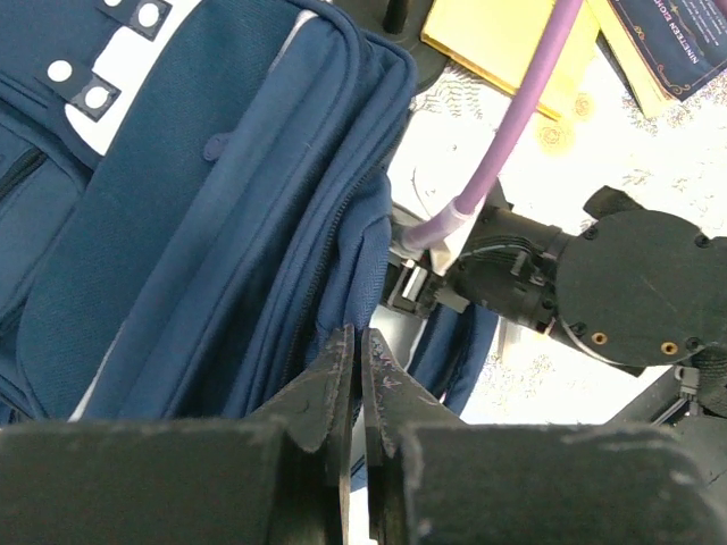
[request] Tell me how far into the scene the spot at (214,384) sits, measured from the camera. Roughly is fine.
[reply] The camera is 181 mm from the spot at (214,384).
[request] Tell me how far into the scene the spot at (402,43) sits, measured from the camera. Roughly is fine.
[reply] The camera is 407 mm from the spot at (402,43).
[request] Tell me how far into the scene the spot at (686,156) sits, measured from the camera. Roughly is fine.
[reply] The camera is 459 mm from the spot at (686,156).
